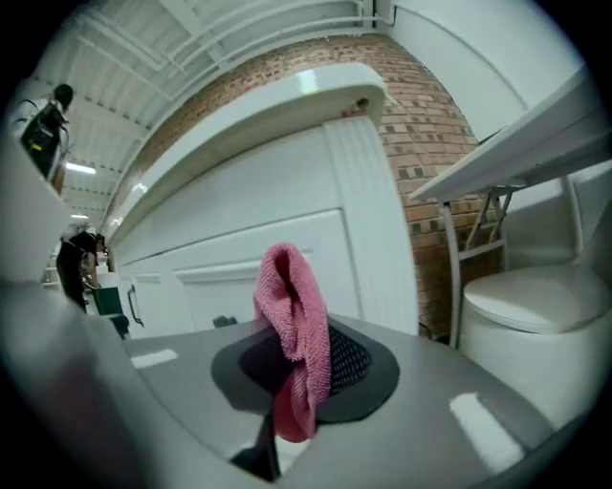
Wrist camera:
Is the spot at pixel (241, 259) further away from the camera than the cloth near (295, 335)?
yes
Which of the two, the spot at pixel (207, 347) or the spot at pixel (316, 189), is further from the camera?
the spot at pixel (316, 189)
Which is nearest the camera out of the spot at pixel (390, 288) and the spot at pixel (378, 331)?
the spot at pixel (378, 331)
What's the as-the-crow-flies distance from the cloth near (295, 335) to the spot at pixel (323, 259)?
around 66 mm
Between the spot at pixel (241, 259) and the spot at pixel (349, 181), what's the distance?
around 128 mm
